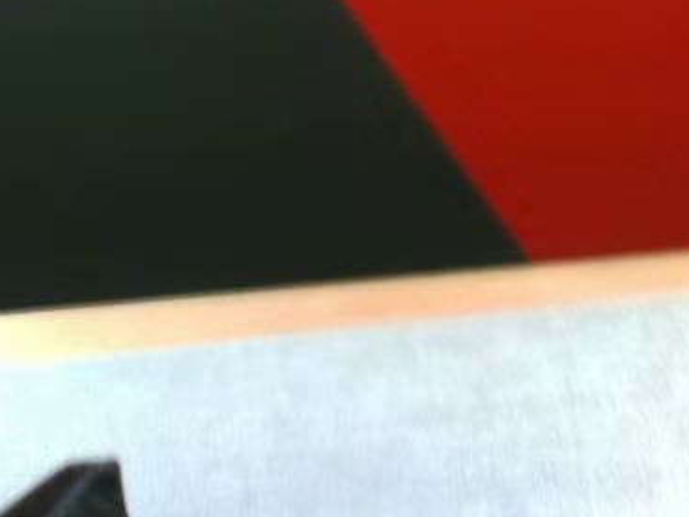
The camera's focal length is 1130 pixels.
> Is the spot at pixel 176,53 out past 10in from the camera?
yes
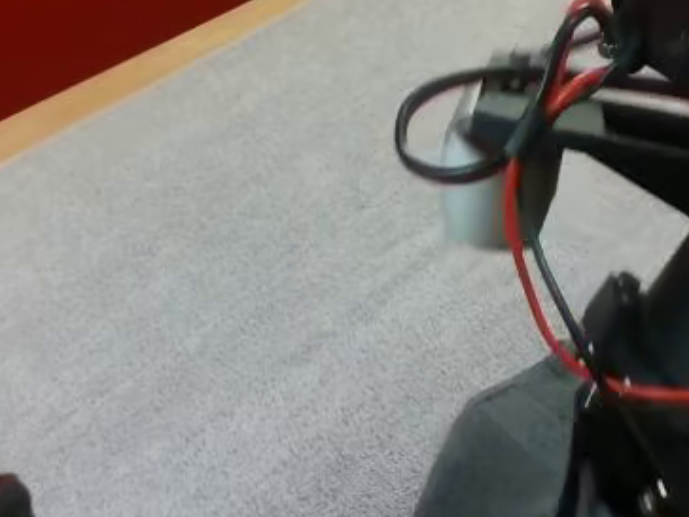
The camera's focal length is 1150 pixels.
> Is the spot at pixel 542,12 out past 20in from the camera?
yes
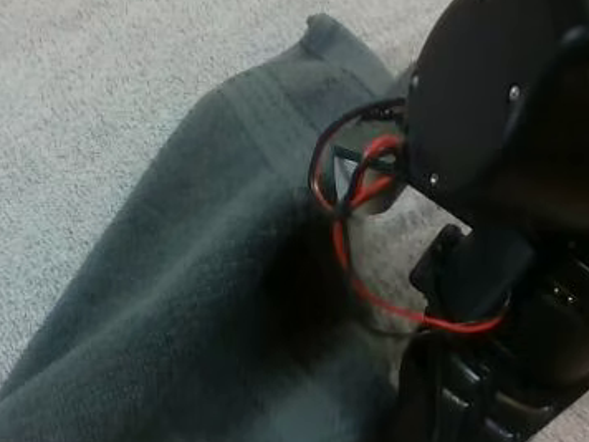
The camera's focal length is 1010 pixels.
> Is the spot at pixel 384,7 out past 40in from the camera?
no
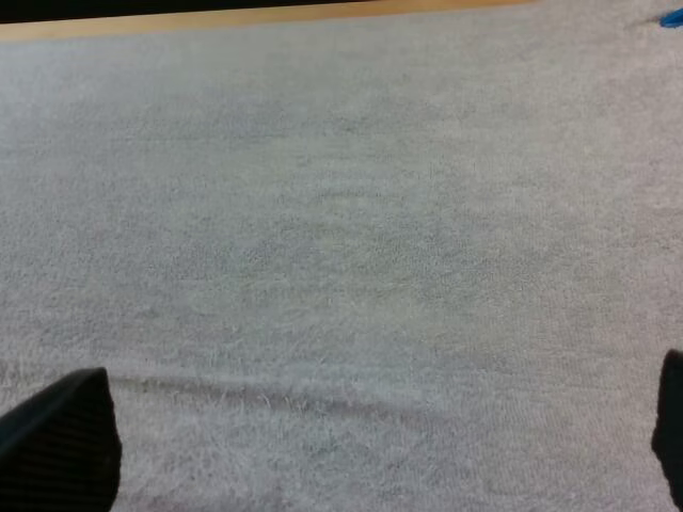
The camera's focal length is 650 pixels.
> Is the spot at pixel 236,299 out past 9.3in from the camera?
yes
